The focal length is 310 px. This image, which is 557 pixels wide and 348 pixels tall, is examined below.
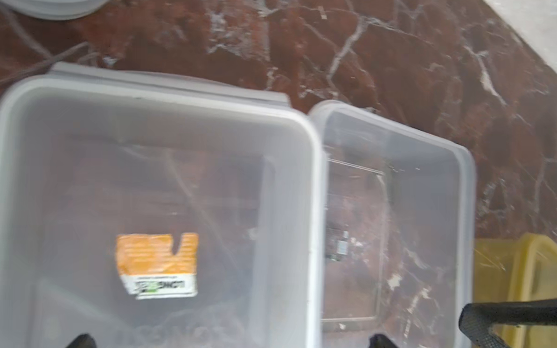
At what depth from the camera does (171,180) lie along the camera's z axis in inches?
8.40

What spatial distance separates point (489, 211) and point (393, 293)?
202mm

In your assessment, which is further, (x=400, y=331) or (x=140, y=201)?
(x=400, y=331)

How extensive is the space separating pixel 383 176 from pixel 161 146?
0.746 ft

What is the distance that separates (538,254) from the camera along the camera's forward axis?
14.52 inches

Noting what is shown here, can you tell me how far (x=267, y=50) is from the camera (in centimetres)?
26.6

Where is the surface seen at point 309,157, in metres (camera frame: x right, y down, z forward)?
(0.017, -0.009, 0.183)

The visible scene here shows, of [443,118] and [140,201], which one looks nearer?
[140,201]

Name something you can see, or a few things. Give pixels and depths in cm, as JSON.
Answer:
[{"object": "amber lunch box", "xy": [546, 278], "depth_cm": 37.9}]

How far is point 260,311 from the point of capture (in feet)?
0.812

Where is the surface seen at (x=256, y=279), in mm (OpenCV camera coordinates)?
(-19, 78, 248)

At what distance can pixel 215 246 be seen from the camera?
0.229 m

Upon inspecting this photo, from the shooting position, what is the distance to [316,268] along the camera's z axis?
0.585 ft

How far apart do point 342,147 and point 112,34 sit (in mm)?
211

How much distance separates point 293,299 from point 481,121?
0.390m

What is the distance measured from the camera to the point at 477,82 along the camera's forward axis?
44.9cm

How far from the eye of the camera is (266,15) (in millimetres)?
267

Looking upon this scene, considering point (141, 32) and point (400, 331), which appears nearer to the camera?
point (141, 32)
